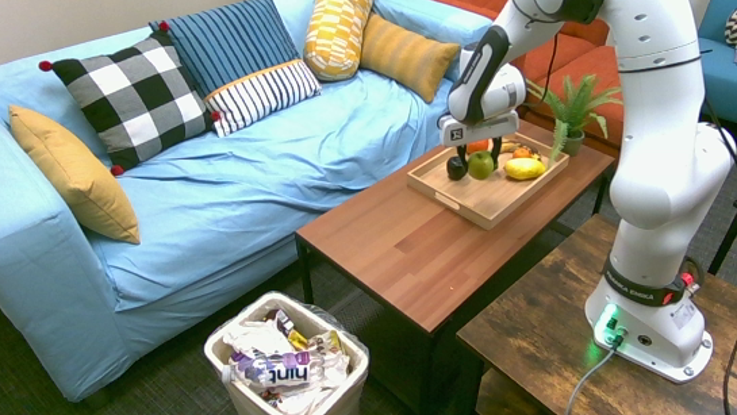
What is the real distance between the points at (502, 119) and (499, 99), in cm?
19.4
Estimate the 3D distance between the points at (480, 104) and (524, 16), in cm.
20.9
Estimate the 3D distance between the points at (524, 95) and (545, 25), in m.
0.232
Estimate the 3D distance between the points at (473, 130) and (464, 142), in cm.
3.9
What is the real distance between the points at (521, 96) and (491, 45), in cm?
19.3
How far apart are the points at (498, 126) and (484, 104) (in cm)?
22.8
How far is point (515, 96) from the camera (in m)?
1.153
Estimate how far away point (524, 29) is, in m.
0.968
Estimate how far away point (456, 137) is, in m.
1.318
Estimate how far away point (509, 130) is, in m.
1.341
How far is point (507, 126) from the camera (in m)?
1.334
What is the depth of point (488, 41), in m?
1.011
